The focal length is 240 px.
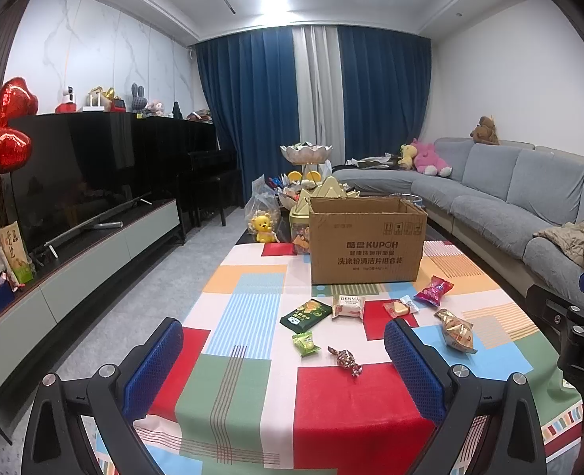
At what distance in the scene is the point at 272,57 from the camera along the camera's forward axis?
237.0 cm

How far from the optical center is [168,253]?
173.8 centimetres

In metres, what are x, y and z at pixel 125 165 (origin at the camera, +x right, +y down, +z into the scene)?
(-1.244, -0.563, 1.460)

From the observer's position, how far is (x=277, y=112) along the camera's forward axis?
2.617 metres

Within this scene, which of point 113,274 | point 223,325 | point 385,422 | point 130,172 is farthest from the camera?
point 130,172

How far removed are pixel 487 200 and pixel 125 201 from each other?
2.488m

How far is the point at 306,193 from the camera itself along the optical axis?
24.33 inches

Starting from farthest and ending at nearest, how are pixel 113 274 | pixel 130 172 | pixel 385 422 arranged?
pixel 130 172 > pixel 113 274 > pixel 385 422

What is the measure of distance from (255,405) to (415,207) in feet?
1.545

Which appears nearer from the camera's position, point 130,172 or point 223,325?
point 223,325

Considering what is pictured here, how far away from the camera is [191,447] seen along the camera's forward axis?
20.6 cm

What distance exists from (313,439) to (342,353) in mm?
123

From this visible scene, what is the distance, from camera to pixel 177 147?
1972mm

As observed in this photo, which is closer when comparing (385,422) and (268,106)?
(385,422)

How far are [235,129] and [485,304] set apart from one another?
2.958 m

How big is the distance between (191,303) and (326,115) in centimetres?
253.8

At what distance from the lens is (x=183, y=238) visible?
74.21 inches

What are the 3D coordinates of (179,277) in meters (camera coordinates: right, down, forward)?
(-0.694, 0.243, 1.375)

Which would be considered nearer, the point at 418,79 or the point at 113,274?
the point at 113,274

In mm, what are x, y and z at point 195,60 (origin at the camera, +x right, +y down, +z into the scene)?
(-1257, -2417, 2455)

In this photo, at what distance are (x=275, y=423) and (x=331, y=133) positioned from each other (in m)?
2.955

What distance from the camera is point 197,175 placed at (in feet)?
6.401

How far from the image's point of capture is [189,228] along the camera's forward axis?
2215mm
